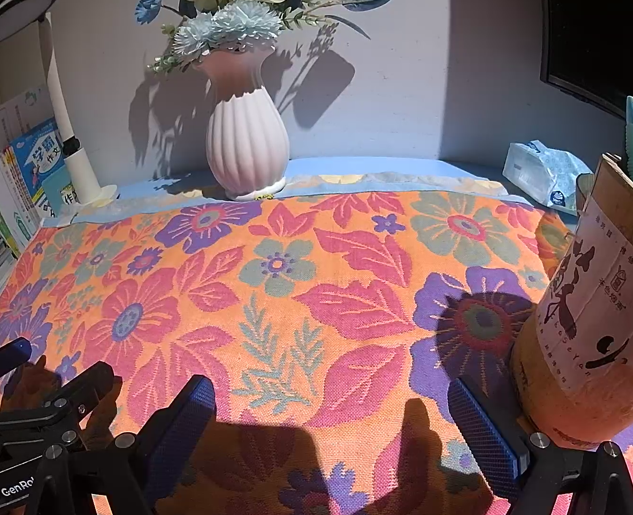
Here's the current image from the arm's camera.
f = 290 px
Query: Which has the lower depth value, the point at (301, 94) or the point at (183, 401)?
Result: The point at (183, 401)
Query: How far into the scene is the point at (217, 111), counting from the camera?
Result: Approx. 26.3 centimeters
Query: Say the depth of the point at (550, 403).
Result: Approx. 9.1 centimeters
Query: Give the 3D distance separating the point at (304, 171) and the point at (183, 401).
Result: Approx. 33.6 centimeters
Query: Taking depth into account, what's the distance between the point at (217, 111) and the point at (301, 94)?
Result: Approx. 15.3 centimeters
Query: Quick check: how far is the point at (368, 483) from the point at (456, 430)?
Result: Approx. 5.0 centimeters
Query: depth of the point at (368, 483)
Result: Approx. 9.8 centimeters
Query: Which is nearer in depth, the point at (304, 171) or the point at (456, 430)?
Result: The point at (456, 430)
